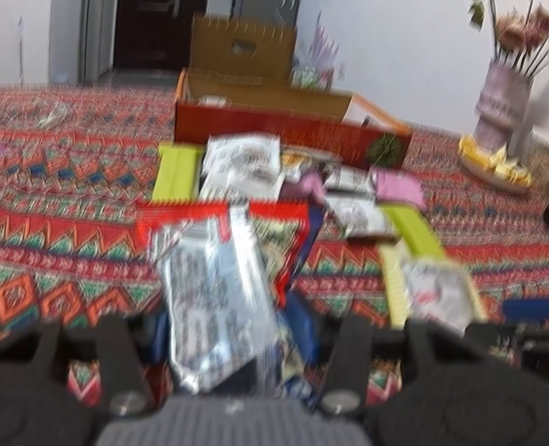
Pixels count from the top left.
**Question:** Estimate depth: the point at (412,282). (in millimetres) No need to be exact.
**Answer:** 266

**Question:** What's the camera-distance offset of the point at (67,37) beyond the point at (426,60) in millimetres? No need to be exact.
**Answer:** 1248

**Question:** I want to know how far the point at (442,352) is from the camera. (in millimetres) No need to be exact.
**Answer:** 90

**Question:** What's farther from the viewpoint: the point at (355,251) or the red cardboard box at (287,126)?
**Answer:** red cardboard box at (287,126)

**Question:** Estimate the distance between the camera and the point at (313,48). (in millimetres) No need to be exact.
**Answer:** 2432

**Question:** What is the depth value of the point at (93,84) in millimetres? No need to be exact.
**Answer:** 3446

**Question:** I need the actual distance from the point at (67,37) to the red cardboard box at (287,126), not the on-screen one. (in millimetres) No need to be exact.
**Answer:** 3085

